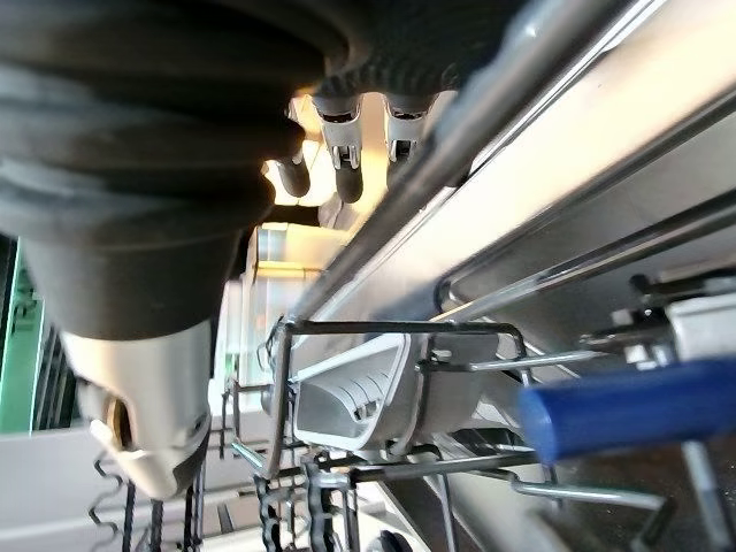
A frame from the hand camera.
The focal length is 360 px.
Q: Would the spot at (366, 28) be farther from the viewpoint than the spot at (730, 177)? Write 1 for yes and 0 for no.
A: 0
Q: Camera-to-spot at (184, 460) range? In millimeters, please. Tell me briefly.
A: About 130 millimeters.
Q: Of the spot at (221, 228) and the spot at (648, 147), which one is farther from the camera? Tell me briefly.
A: Probably the spot at (648, 147).
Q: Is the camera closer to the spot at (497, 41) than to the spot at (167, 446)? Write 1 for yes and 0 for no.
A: 1
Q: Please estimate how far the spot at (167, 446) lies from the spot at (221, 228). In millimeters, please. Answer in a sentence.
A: I get 82 millimeters.
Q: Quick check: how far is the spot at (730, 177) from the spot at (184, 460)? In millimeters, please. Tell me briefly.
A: About 197 millimeters apart.
